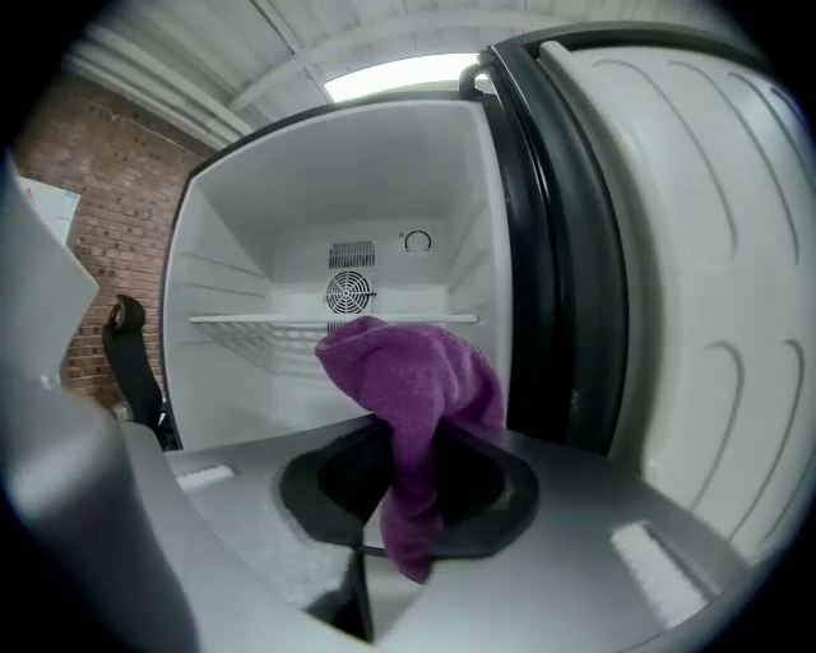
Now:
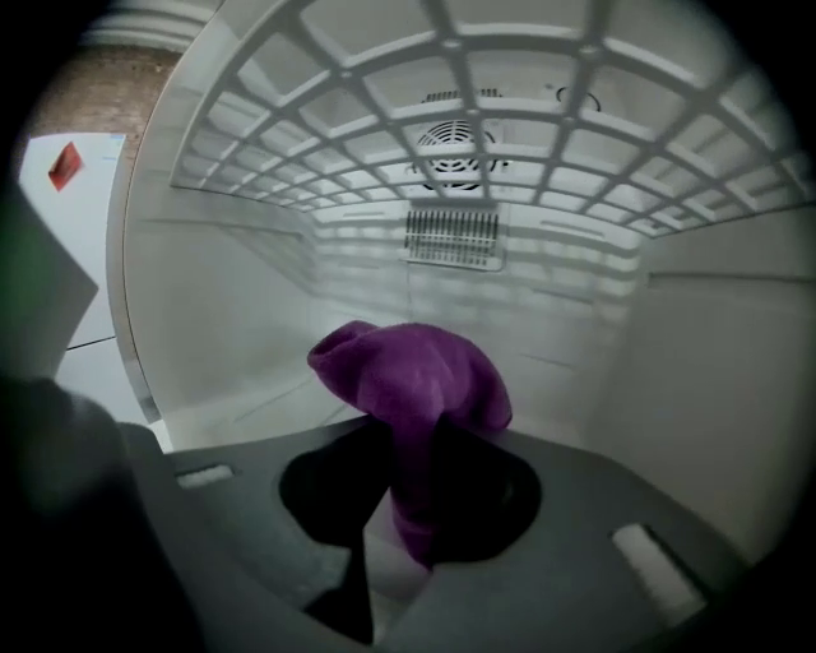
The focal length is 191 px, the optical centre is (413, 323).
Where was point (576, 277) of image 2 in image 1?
hidden
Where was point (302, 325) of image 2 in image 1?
[270, 395]
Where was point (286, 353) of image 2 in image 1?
[263, 415]
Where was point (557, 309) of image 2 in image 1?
hidden
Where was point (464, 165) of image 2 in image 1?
[353, 301]
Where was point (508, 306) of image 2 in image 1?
hidden
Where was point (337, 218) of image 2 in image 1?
[285, 325]
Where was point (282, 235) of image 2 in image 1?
[252, 340]
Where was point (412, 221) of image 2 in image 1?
[330, 328]
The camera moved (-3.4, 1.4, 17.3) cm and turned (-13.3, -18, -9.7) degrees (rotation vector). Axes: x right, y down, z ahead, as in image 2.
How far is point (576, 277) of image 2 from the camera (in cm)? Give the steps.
In image 1: hidden, so can't triangulate
Estimated depth ≈ 12.7 cm
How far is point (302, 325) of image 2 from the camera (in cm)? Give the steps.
In image 1: (270, 395)
Lens distortion: too large to triangulate
Estimated depth ≈ 23.0 cm
